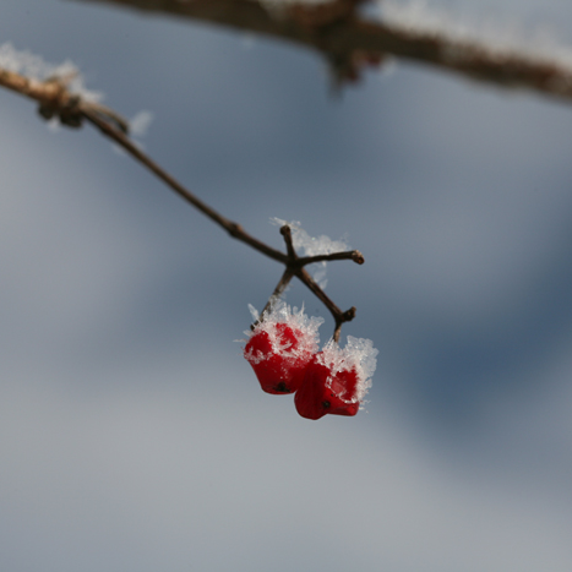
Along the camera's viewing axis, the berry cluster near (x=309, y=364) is 0.076 m out.
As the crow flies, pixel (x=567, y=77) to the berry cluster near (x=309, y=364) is 0.052 m.
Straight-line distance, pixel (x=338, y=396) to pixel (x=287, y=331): 0.010 m.
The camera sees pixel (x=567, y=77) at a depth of 0.029 m.
